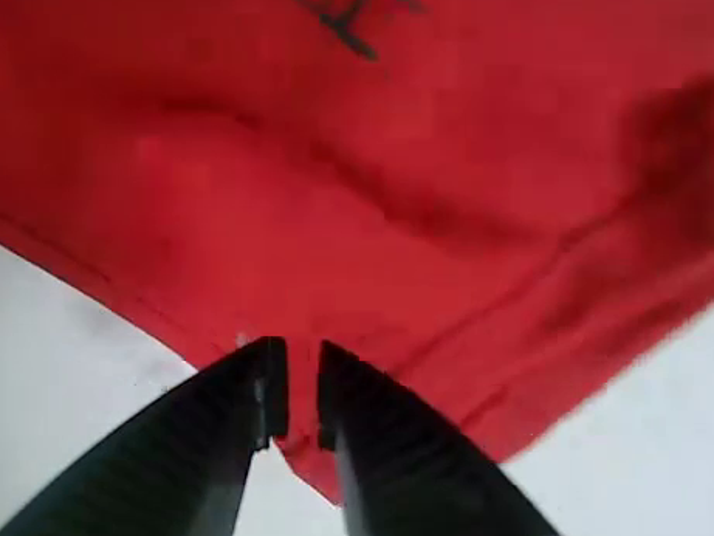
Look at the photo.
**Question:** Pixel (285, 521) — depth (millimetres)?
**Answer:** It's roughly 221 mm from the lens.

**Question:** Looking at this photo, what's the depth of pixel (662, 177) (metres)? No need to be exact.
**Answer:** Pixel (662, 177) sits about 0.17 m away.

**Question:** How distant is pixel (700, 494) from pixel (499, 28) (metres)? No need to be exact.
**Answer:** 0.16 m or so.

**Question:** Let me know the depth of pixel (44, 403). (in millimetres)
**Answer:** 201 mm.

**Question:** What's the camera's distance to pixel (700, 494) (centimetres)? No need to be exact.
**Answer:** It's about 22 cm away.

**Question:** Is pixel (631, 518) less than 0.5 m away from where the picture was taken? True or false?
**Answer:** true

